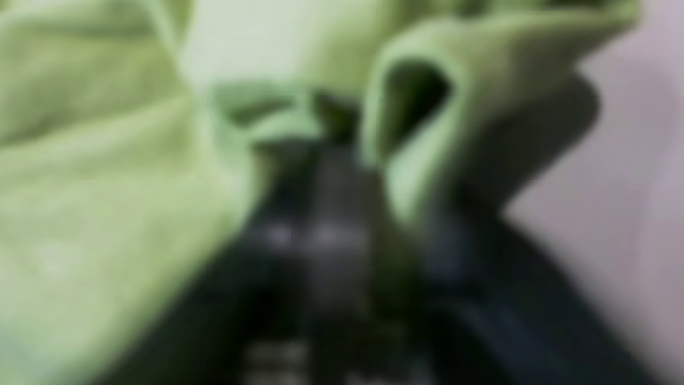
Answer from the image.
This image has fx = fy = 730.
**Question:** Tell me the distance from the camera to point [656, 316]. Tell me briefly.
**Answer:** The scene depth at point [656, 316] is 0.120 m.

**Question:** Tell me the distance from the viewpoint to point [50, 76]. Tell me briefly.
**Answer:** The distance from the camera to point [50, 76] is 0.145 m.

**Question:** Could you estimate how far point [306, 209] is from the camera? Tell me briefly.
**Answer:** Point [306, 209] appears at a camera distance of 0.093 m.

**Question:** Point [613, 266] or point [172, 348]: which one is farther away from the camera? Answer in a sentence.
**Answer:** Ranking point [613, 266] and point [172, 348] by depth, the farther comes out as point [613, 266].

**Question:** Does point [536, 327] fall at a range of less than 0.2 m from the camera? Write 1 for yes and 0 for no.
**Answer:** 1

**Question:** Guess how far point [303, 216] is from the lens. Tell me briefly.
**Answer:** The camera's distance to point [303, 216] comes out to 0.092 m.

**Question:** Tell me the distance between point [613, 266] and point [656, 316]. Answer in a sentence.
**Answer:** The segment joining point [613, 266] and point [656, 316] has a length of 0.011 m.

